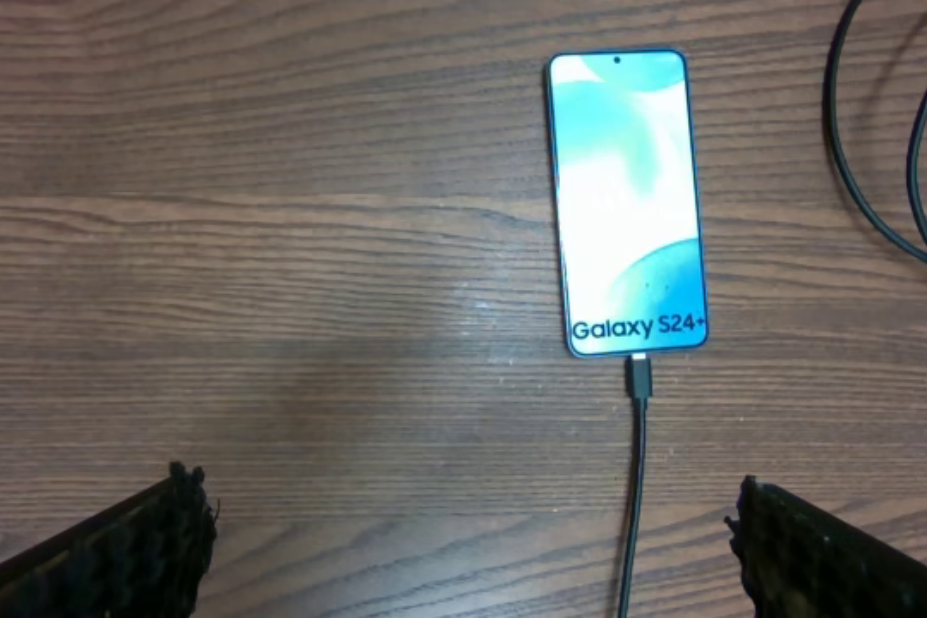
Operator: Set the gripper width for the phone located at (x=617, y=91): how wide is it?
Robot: 0.075 metres
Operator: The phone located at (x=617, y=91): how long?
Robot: 0.156 metres
